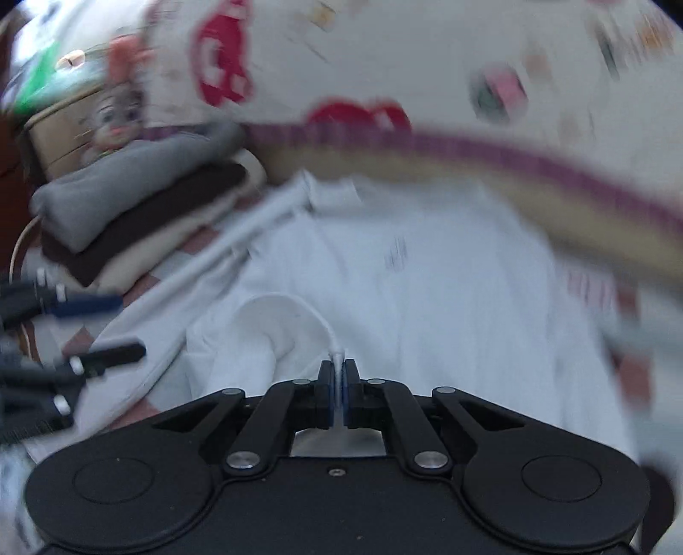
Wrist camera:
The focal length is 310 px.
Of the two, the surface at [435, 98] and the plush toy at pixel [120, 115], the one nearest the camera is the surface at [435, 98].
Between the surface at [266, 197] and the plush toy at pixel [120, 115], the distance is 47.7 cm.
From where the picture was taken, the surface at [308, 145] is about 49.4 cm away.
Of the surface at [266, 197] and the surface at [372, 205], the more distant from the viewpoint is the surface at [266, 197].
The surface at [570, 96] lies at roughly 23.6 cm from the camera.
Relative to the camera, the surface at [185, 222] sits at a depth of 44.8 cm.
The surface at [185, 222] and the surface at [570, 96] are 56.4 cm apart.
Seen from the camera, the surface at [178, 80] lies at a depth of 52.2 cm.
